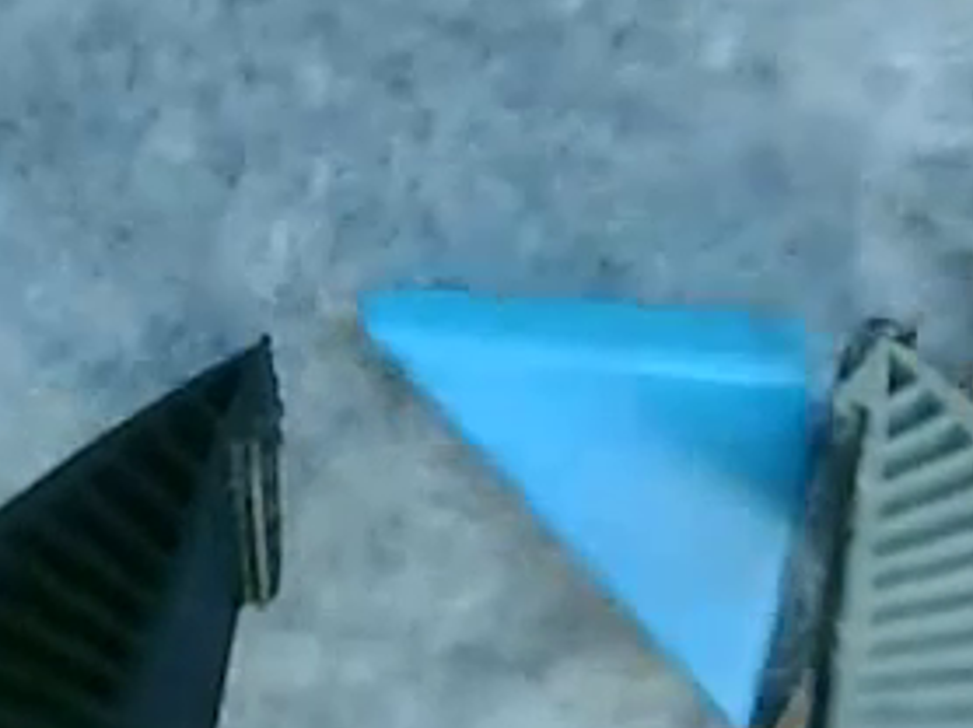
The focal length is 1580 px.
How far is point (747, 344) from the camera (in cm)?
11.4
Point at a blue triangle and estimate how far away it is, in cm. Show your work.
Position in the image: (649, 428)
Edges: (545, 524), (764, 318)
Apparent size = √((764 − 545)² + (524 − 318)²) = 301 px
True size ≈ 2.2 cm
Depth = focal length × true size / apparent size = 1580 × 2.2 / 301 = 11.5 cm
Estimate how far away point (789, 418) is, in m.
0.11
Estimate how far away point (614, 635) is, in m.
0.13
